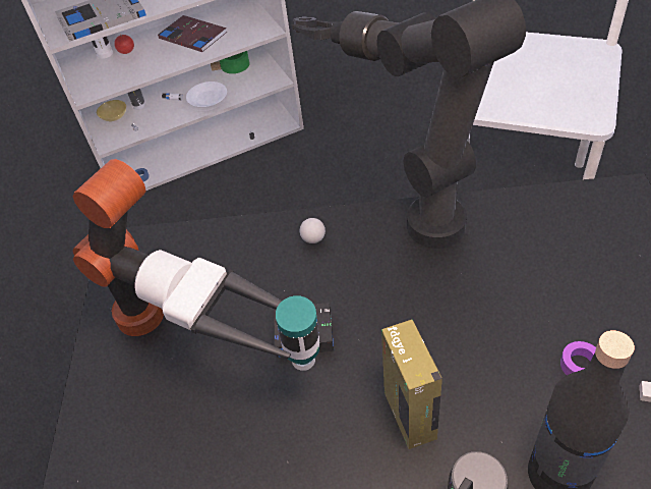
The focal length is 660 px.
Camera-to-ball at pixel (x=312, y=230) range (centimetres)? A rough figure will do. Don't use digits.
One hundred nine centimetres.
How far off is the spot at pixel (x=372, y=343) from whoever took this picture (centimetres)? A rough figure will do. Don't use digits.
Ninety-eight centimetres.
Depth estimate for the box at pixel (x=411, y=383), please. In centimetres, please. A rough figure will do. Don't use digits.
Seventy-five centimetres.
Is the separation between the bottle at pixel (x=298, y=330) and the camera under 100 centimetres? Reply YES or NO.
YES.
